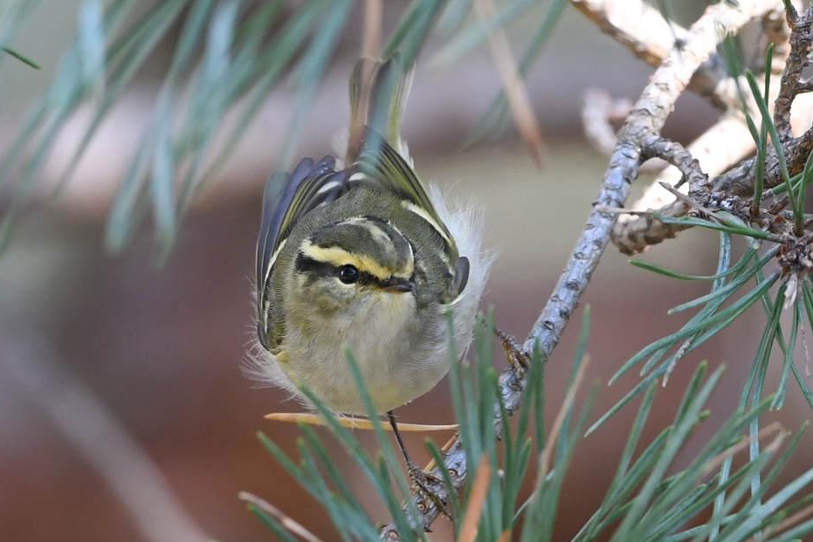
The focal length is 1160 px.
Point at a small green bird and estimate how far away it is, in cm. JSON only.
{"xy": [365, 268], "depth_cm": 21.0}
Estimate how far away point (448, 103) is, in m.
0.299
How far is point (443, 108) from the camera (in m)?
0.300
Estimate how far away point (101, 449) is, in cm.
28.6
